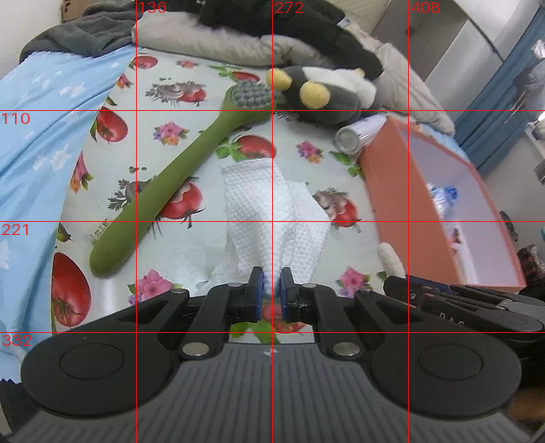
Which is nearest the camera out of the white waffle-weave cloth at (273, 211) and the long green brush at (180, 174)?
The white waffle-weave cloth
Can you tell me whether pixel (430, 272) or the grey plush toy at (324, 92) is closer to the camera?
Pixel (430, 272)
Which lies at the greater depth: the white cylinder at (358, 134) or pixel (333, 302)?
The white cylinder at (358, 134)
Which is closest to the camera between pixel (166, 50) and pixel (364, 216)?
Pixel (364, 216)
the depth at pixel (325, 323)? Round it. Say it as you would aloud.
Seven centimetres
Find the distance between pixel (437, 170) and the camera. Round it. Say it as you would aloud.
Fifty-two centimetres
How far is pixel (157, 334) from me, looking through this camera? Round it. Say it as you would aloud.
Six centimetres
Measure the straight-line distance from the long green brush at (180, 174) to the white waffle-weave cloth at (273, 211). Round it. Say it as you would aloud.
Nineteen centimetres
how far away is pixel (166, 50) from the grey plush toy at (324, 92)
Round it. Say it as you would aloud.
Forty-four centimetres
